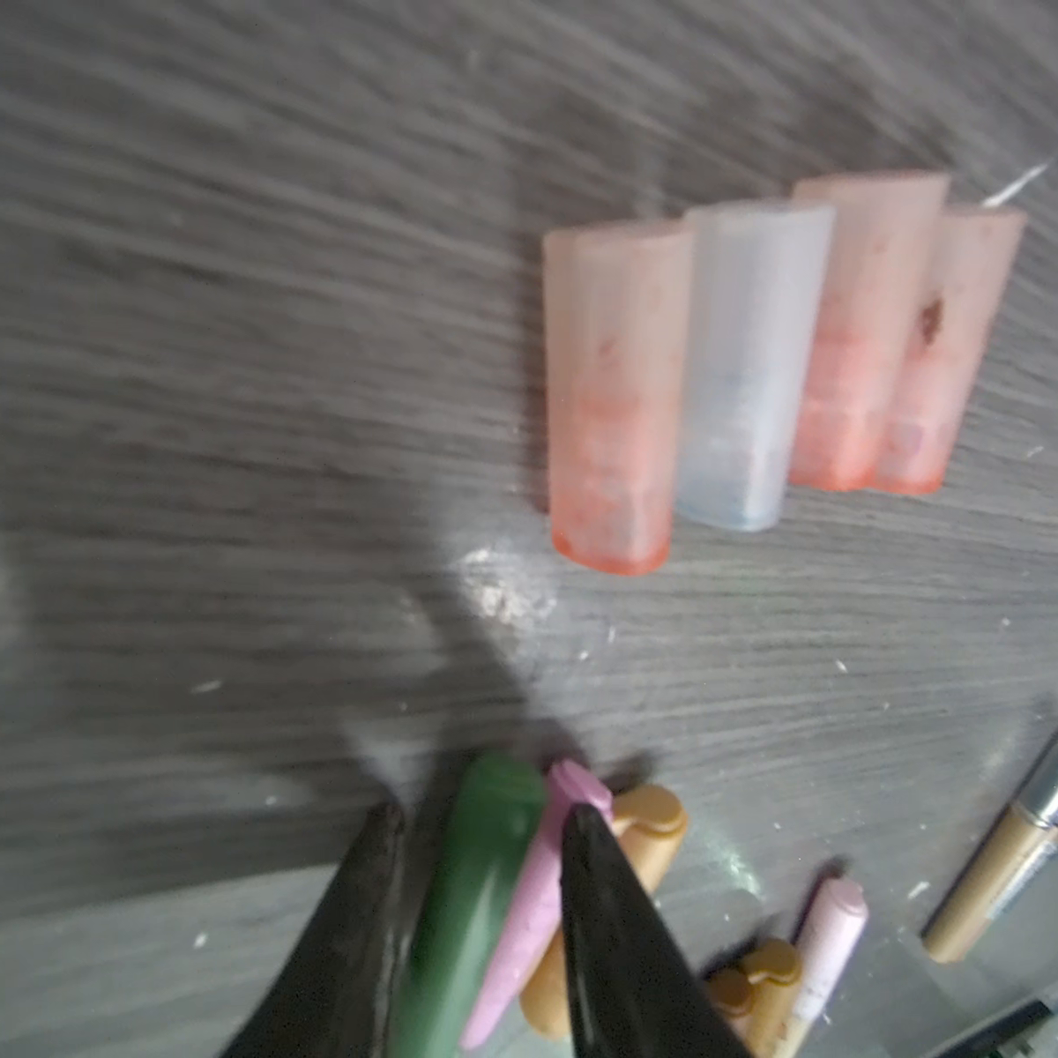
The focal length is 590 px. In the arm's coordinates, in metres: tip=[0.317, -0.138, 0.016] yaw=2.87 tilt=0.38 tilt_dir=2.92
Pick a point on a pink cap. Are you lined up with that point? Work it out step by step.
Pink cap: pixel (536, 905)
Going straight down, the gripper lands at: (473, 847)
Offset right in the image ~ 0.009 m
Offset up in the image ~ -0.014 m
Image right, in the arm's axes = (cos(yaw), sin(yaw)) = (cos(2.87), sin(2.87)) = (-0.963, 0.268)
Image up, in the arm's axes = (-sin(yaw), cos(yaw)) = (-0.268, -0.963)
Move = offset right * image right + offset up * image up = 0.009 * (-0.963, 0.268) + (-0.014) * (-0.268, -0.963) = (-0.005, 0.016) m
Target = tip + move = (0.317, -0.138) + (-0.005, 0.016) = (0.312, -0.122) m
Distance to move = sqrt((-0.005)**2 + 0.016**2) = 0.017 m
Lined up (within 0.02 m)? 0.017 < 0.02, so yes
